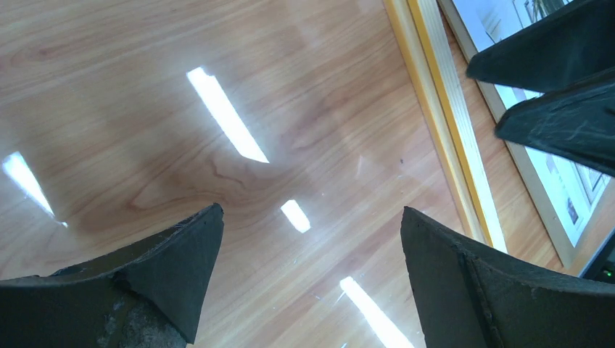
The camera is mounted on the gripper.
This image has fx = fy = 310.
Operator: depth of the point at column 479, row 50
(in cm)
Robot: About 23.3 cm.
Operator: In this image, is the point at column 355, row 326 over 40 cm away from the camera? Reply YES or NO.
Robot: NO.
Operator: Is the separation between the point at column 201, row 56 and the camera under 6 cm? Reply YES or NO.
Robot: NO.
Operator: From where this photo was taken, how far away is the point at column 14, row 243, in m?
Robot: The depth is 0.124 m.
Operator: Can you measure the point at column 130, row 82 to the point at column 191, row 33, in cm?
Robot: That's roughly 3.5 cm.
